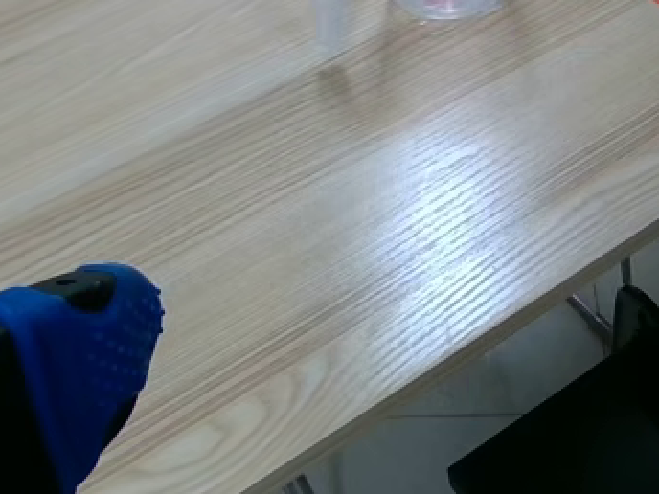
From where the picture was taken, point (194,385) is about 327 mm away.
From where the picture was taken, point (449,152) is about 382 mm away.
Point (361,291) appears at a camera distance of 340 mm.
The depth offset of point (489,391) relative to point (430,161) is 687 mm.
